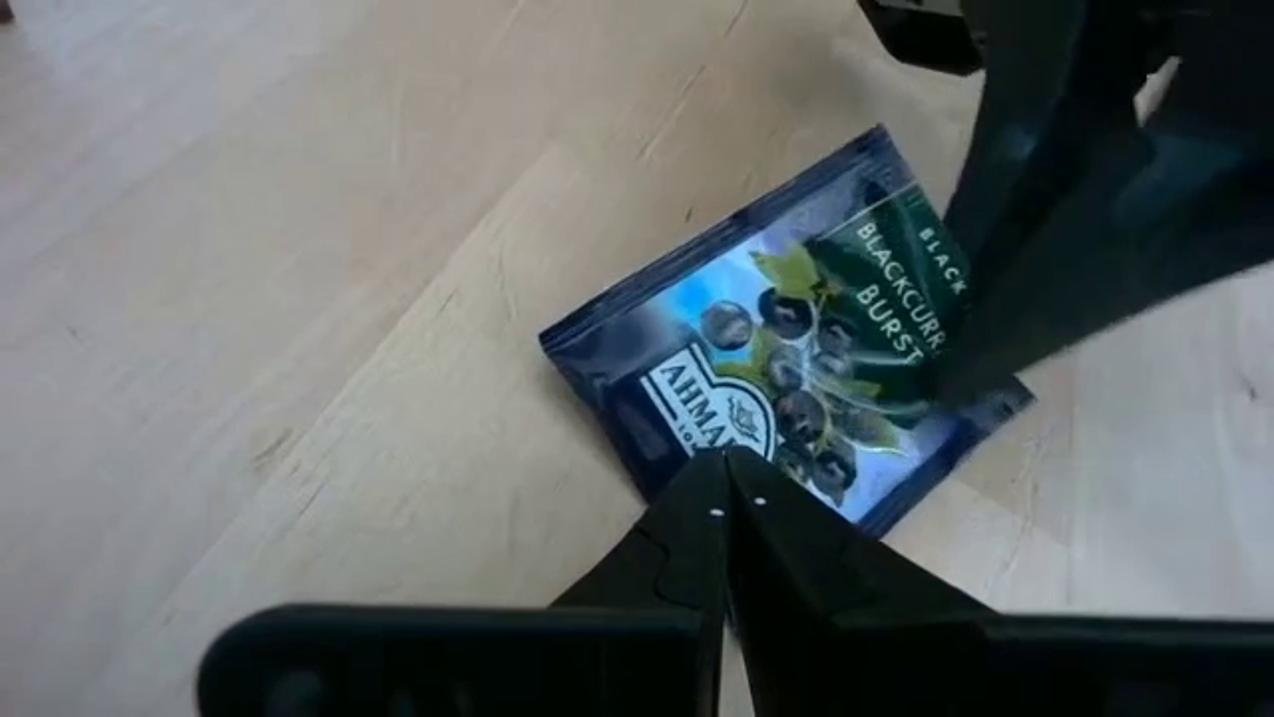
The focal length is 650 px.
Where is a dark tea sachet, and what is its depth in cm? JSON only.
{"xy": [759, 345], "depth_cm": 11.1}
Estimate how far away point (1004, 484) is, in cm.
13.9
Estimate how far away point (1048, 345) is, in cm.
11.6
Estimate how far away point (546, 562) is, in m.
0.099
